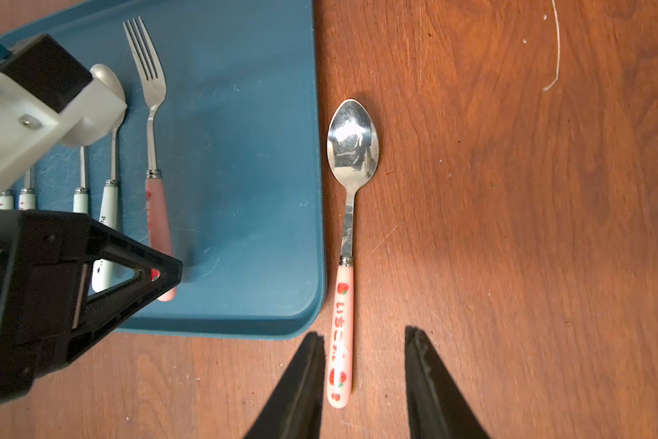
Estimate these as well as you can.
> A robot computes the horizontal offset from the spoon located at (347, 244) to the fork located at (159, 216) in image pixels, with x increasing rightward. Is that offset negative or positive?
Negative.
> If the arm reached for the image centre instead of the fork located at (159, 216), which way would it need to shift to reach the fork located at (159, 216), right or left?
Left.
